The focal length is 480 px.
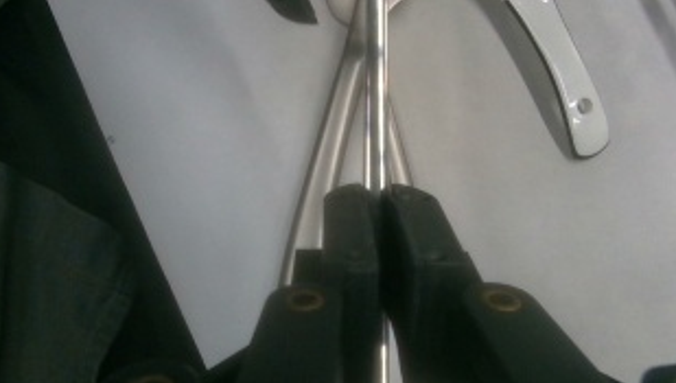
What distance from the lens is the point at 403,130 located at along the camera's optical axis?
18.6 cm

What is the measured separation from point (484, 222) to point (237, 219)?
95 millimetres

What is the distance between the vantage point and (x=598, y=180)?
190 mm

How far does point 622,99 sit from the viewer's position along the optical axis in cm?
19.3

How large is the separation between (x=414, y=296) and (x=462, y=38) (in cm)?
14.7

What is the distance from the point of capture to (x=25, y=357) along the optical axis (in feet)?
0.707

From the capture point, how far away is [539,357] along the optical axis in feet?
0.183

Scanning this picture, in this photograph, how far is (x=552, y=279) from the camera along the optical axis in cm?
18.6

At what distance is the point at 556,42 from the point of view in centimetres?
18.4

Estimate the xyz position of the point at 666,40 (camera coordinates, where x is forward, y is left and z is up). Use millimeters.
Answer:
(196, -135, 62)

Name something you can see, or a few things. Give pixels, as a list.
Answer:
- polished steel utensil (375, 60)

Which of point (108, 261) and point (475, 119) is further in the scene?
point (108, 261)

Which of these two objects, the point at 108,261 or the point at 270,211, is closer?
the point at 270,211

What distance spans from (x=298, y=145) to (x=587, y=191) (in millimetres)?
116

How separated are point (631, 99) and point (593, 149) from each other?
28mm

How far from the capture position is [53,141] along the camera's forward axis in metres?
0.231

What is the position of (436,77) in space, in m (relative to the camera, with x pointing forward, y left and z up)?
(0.188, -0.039, 0.045)
